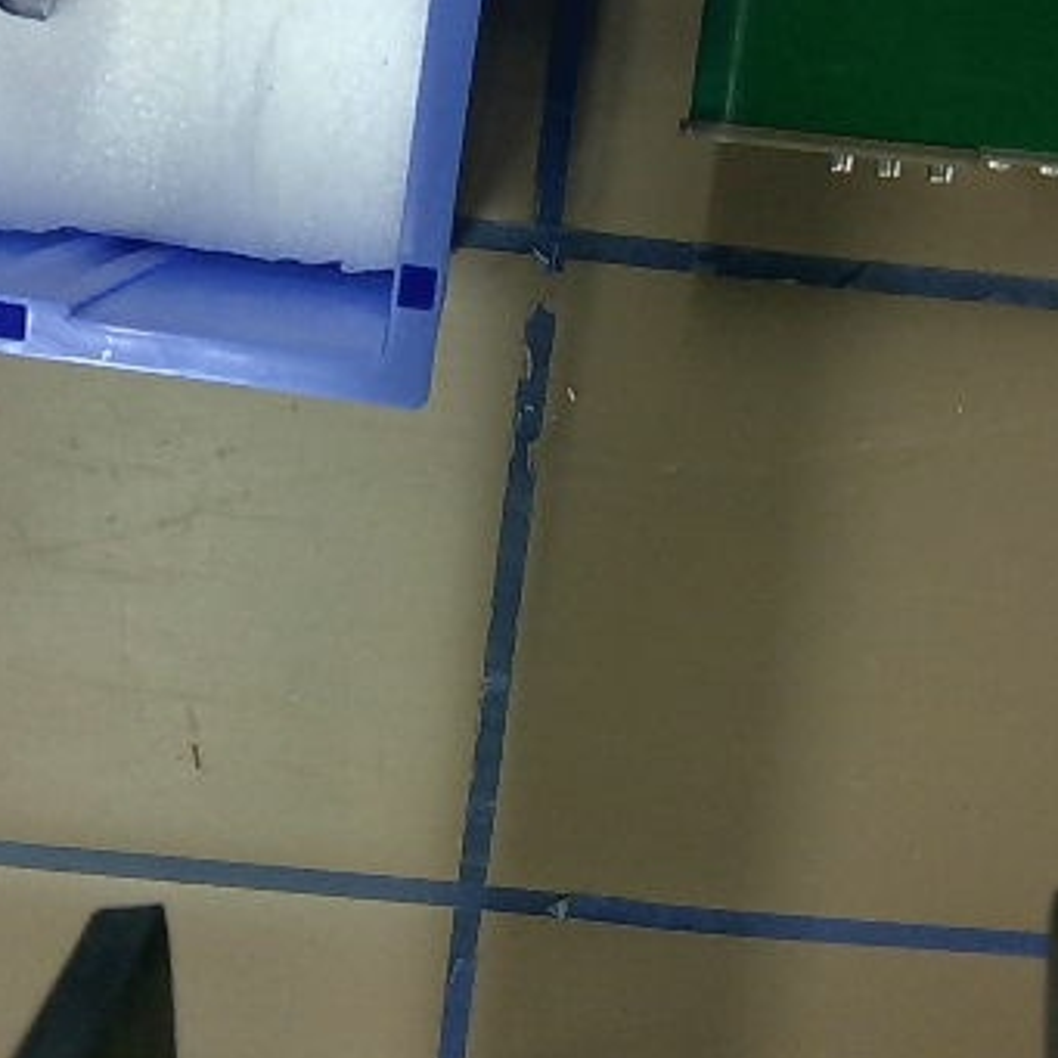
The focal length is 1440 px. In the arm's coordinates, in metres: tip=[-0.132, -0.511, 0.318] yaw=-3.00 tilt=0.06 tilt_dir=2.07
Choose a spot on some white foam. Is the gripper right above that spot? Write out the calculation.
White foam: pixel (212, 94)
Spot straight below the gripper: (510, 428)
Gap right in the picture ≈ -0.089 m
Gap up in the picture ≈ 0.111 m
Picture right, in the arm's axes = (cos(yaw), sin(yaw)) = (cos(-3.00), sin(-3.00)) = (-0.990, -0.141)
Picture up, in the arm's axes = (-sin(yaw), cos(yaw)) = (0.141, -0.990)
Move = gap right × picture right + gap up × picture up = -0.089 × (-0.990, -0.141) + 0.111 × (0.141, -0.990) = (0.104, -0.097) m
Goal = tip + move = (-0.132, -0.511) + (0.104, -0.097) = (-0.028, -0.608) m
Length of the move = √(0.104² + (-0.097)²) = 0.142 m
Lined up (within 0.02 m)? 0.142 ≥ 0.02, so no
